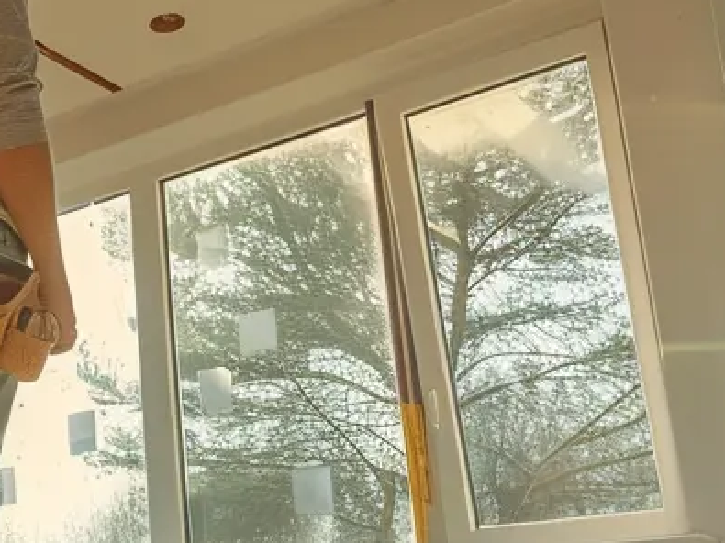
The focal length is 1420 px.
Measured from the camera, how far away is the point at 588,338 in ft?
13.5

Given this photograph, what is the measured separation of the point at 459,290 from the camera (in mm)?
4284

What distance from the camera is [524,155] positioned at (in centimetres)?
433

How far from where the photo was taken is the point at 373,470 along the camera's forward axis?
13.9ft

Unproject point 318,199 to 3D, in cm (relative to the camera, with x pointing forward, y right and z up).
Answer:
(459, -15, 22)

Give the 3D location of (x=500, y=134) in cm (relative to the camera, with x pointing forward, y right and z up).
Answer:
(438, 34, 39)

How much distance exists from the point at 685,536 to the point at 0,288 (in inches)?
96.6

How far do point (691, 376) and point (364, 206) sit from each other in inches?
42.6

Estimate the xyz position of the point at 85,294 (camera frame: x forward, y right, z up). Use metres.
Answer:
(4.89, -0.93, -0.08)

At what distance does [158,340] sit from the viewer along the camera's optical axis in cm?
462

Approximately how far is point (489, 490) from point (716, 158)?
3.30ft

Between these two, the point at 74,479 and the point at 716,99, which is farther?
the point at 74,479

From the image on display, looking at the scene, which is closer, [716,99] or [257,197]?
[716,99]

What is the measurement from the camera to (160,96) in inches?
187

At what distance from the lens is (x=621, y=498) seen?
13.0 feet

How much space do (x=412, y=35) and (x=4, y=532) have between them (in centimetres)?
206

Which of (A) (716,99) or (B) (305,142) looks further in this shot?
(B) (305,142)

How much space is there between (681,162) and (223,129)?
1.43 meters

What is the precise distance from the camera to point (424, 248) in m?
4.34

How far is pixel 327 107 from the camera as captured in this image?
4.63 metres

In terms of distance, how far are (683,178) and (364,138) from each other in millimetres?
984
